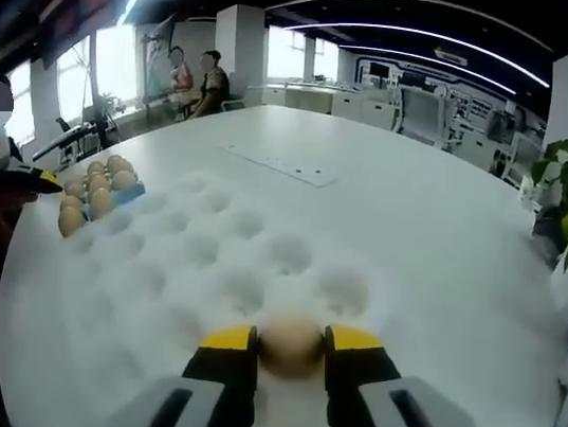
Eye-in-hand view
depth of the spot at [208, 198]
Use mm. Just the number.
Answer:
248
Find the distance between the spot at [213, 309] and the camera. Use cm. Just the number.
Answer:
13.3
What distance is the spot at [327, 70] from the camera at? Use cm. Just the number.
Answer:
555.2
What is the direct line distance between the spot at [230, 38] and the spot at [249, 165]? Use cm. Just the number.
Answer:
435.7
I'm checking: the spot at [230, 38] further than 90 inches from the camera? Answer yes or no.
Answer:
Yes
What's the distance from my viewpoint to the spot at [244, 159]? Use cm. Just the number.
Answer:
42.7
